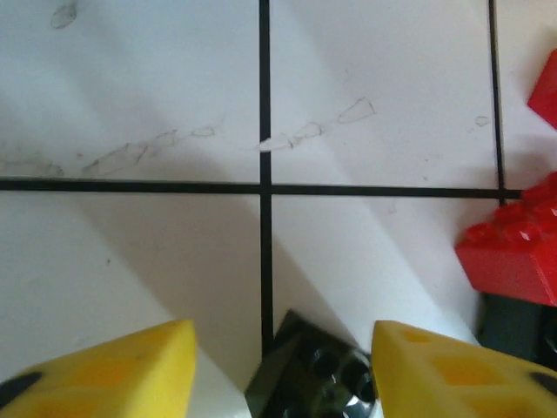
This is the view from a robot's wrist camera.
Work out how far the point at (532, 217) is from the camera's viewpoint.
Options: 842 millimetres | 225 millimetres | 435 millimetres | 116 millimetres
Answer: 116 millimetres
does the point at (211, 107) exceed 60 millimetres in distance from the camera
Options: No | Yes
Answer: Yes
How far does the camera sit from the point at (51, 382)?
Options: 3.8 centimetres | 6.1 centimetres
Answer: 6.1 centimetres
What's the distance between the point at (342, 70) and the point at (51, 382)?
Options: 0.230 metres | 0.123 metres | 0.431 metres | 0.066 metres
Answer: 0.123 metres
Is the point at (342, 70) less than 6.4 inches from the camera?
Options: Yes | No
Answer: Yes
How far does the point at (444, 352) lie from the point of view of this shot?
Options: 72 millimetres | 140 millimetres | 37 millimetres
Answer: 72 millimetres
